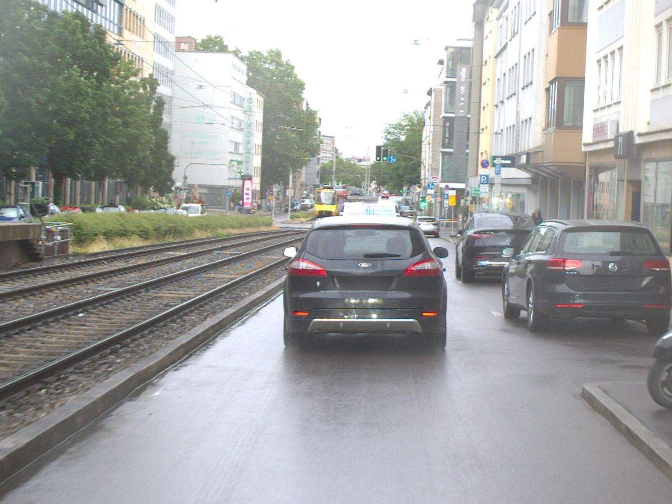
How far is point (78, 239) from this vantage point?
41.3 m

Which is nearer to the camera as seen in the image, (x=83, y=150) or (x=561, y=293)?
(x=561, y=293)

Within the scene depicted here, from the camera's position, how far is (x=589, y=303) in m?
18.6

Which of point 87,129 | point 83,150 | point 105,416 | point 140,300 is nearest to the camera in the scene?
point 105,416

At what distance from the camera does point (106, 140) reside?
3144 inches

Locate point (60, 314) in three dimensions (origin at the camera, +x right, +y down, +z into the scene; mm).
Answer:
(-3758, 847, 20531)

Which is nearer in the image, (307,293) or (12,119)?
(307,293)

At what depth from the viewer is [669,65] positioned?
113 feet

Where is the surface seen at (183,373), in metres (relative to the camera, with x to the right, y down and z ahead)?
(-1.45, 1.15, 14.29)

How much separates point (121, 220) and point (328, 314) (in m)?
33.6

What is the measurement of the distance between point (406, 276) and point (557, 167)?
38333mm

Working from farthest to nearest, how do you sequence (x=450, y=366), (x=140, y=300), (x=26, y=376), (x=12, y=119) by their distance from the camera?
1. (x=12, y=119)
2. (x=140, y=300)
3. (x=450, y=366)
4. (x=26, y=376)

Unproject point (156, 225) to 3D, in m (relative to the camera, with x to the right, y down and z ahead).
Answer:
(-6.58, -0.97, 55.11)

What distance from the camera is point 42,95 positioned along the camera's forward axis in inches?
2605

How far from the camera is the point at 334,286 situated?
15481 millimetres

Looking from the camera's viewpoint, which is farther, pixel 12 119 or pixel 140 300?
pixel 12 119

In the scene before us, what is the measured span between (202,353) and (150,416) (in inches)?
193

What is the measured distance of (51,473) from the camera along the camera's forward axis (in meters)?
8.67

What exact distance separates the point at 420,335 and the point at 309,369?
1.37m

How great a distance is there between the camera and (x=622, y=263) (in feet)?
61.2

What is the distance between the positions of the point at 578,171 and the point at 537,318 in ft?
102

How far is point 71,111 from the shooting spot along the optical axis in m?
68.1

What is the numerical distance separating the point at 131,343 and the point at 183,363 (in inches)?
96.1
